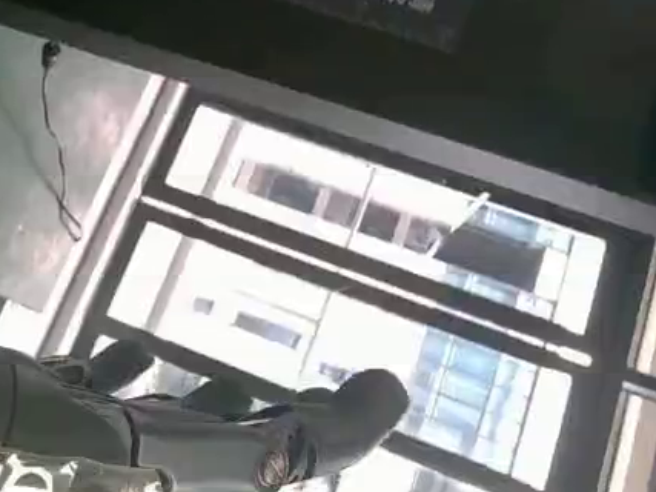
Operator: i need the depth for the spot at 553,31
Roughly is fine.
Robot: Approximately 15 inches
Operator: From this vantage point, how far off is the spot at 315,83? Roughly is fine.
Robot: Approximately 15 inches
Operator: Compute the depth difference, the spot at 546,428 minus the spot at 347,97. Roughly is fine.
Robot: Approximately 104 inches
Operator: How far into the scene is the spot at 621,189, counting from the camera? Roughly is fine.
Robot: Approximately 14 inches
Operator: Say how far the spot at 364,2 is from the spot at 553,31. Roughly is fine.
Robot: Approximately 4 inches
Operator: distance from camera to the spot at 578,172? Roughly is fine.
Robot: Approximately 14 inches
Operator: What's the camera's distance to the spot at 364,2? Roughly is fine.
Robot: Approximately 15 inches
